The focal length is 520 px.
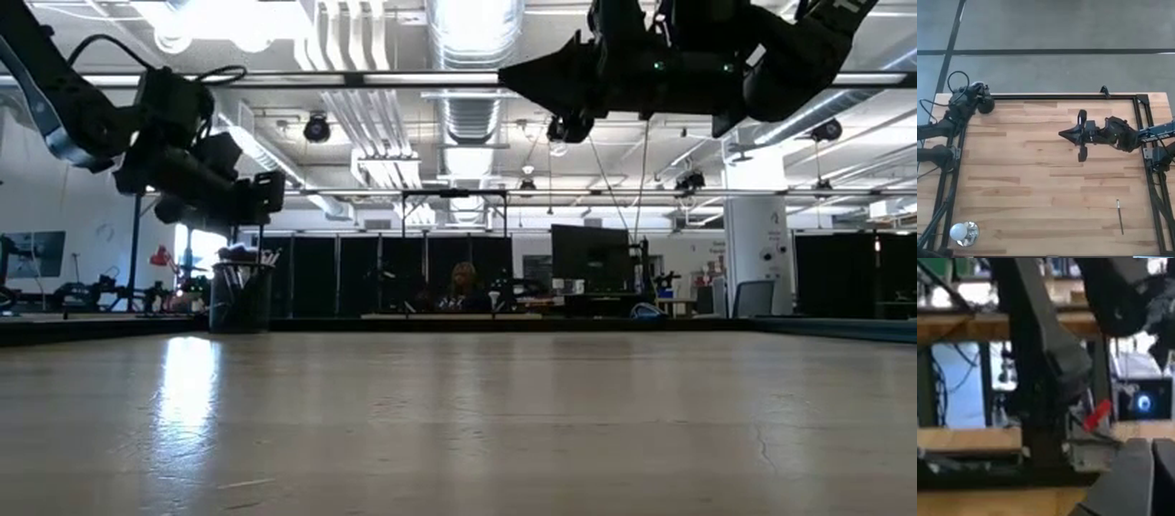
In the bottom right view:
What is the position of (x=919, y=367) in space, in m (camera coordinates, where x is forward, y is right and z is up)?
(1.699, -0.393, 0.064)

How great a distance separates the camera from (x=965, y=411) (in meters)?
2.67

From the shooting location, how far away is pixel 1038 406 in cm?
58.1

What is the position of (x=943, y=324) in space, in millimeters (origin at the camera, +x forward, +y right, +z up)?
(1624, -306, 192)

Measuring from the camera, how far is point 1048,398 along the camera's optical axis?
573 millimetres

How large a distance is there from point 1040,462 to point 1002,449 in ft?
0.27

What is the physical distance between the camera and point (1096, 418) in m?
0.68

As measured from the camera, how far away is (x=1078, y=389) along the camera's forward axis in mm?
583

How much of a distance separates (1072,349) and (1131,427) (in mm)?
197

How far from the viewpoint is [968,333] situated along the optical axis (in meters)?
1.62

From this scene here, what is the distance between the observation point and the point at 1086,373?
58.7 centimetres

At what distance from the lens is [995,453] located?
2.182 feet

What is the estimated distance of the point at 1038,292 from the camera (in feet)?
1.87

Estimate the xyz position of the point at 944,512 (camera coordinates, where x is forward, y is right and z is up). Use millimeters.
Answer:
(575, -106, -134)
